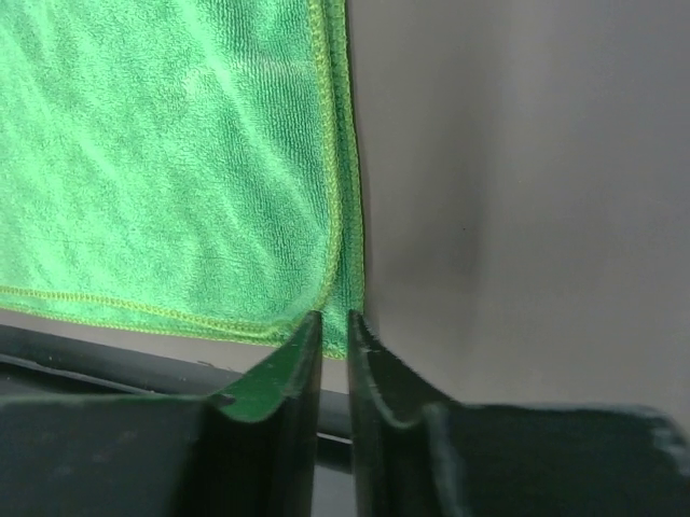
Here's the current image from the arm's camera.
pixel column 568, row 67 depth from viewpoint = 0.12 m
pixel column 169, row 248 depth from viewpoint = 0.19 m
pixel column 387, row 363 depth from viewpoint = 0.10 m
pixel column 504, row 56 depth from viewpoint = 0.12 m
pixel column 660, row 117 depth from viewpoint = 0.11 m
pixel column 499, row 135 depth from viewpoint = 0.13 m
